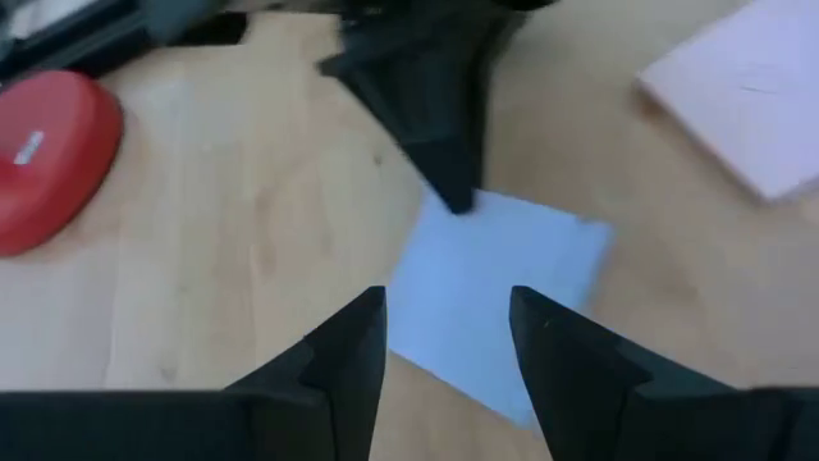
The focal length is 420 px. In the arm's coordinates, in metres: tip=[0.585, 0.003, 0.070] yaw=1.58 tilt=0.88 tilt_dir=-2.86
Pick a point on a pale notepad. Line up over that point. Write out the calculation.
Pale notepad: pixel (735, 82)
Spot straight below the gripper: (488, 353)
Gap right in the image: about 0.109 m
Gap up in the image: about 0.096 m
Image right, in the arm's axes = (cos(yaw), sin(yaw)) = (cos(1.58), sin(1.58)) = (-0.009, 1.000)
Image up, in the arm's axes = (-sin(yaw), cos(yaw)) = (-1.000, -0.009)
Move = gap right * image right + gap up * image up = 0.109 * (-0.009, 1.000) + 0.096 * (-1.000, -0.009) = (-0.097, 0.108) m
Target = tip + move = (0.585, 0.003) + (-0.097, 0.108) = (0.488, 0.111) m
Distance to move = sqrt((-0.097)^2 + 0.108^2) = 0.145 m
Already lined up (within 0.02 m)? 0.145 >= 0.02, so no
